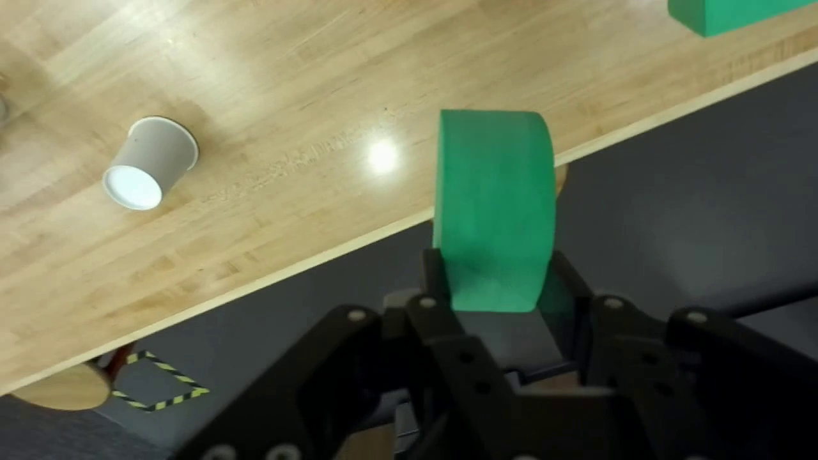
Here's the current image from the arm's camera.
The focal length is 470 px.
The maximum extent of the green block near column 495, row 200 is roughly 3in.
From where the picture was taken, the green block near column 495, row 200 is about 6in away.
